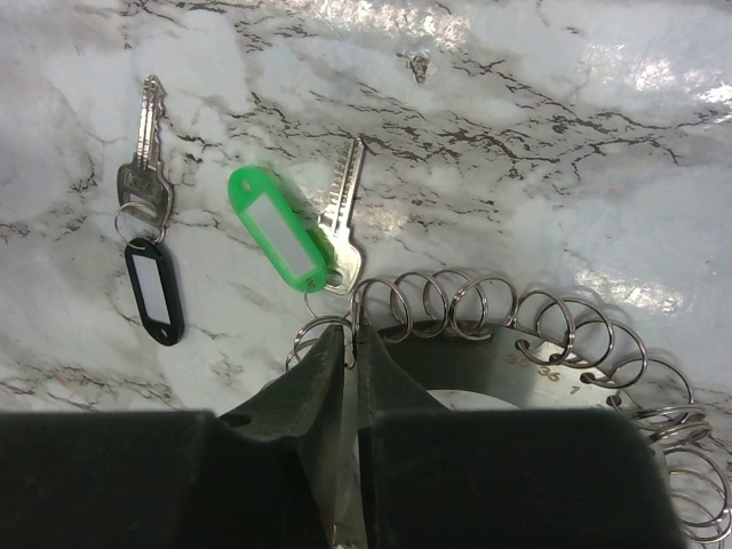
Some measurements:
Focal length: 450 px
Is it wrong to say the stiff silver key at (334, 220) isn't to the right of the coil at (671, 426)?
no
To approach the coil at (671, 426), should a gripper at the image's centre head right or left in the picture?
right
